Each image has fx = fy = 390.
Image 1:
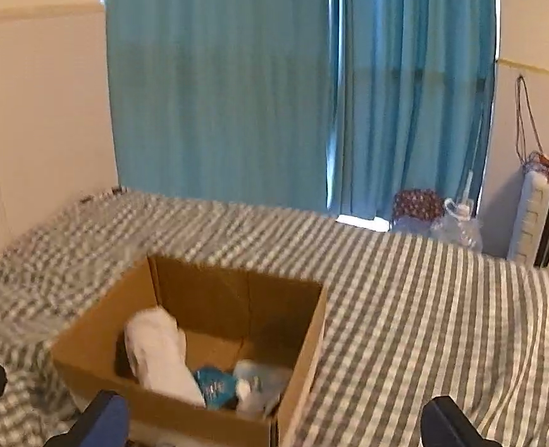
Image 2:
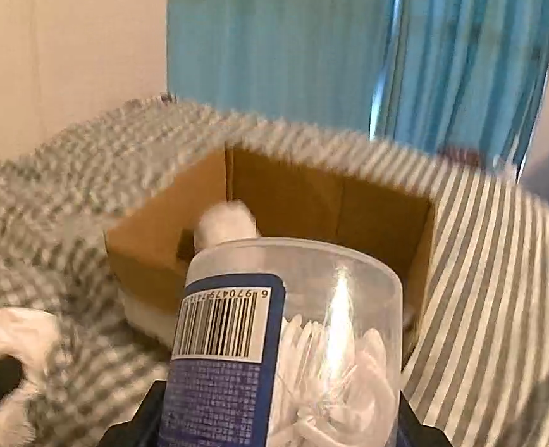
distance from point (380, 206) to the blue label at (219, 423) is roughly 30.7 cm
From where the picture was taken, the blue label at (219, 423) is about 7.6 cm away.
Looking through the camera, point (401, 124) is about 220.3 cm away.
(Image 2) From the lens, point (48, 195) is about 42.9 cm away.
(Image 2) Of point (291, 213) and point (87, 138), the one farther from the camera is point (87, 138).
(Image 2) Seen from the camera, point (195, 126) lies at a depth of 70.8 cm.
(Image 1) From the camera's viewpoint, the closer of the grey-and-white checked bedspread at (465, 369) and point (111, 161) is the grey-and-white checked bedspread at (465, 369).
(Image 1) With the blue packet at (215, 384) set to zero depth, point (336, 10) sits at 165.1 cm.
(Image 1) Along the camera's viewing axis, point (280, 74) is 166.2 cm out.
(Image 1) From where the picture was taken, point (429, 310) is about 47.8 cm away.
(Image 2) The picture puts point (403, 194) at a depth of 34.1 cm.
